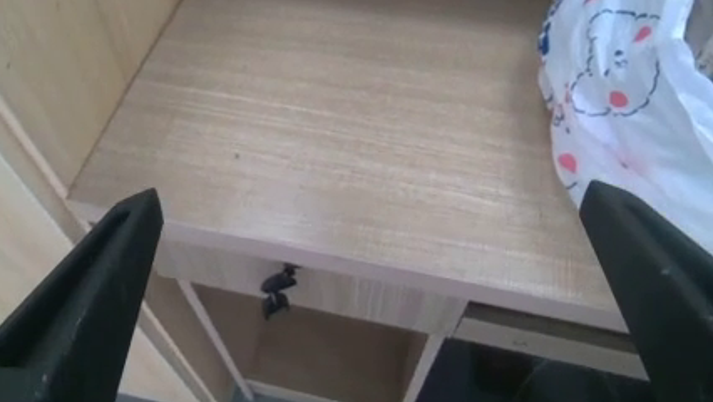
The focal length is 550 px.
depth of pixel (256, 22): 52.8 centimeters
the bag at (653, 101) depth (from camera): 33.5 centimeters
depth to pixel (221, 34): 51.6 centimeters
pixel (256, 22) to the bag at (653, 101) straight line: 35.0 centimeters
the black handle at (276, 292) depth from viewpoint: 44.5 centimeters
pixel (616, 164) depth (from camera): 36.6 centimeters
pixel (588, 138) depth: 37.3 centimeters
distance to pixel (194, 309) minus distance to pixel (107, 170): 22.2 centimeters
